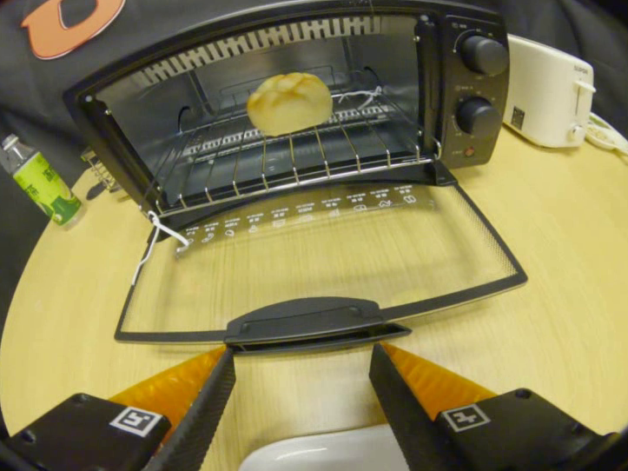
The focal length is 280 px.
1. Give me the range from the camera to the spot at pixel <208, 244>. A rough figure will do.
24cm
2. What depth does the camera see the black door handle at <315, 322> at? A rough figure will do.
13cm
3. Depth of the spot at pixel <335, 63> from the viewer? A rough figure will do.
31cm
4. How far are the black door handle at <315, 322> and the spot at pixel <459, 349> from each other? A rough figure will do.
10cm
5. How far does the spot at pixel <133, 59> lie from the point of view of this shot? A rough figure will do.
12cm
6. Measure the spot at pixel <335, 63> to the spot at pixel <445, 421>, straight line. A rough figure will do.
41cm
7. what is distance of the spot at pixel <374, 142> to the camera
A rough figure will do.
25cm
